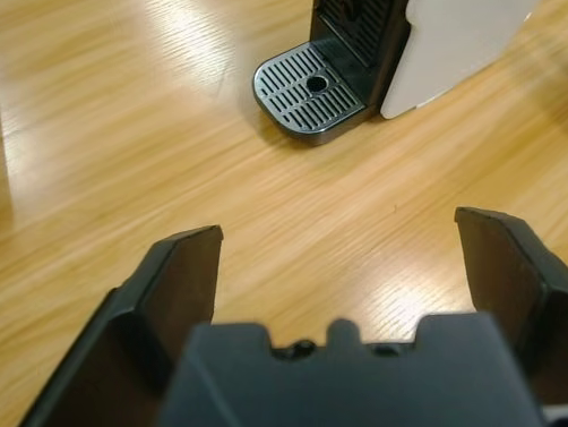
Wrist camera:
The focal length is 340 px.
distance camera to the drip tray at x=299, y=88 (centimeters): 28.7
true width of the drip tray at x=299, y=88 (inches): 3.3
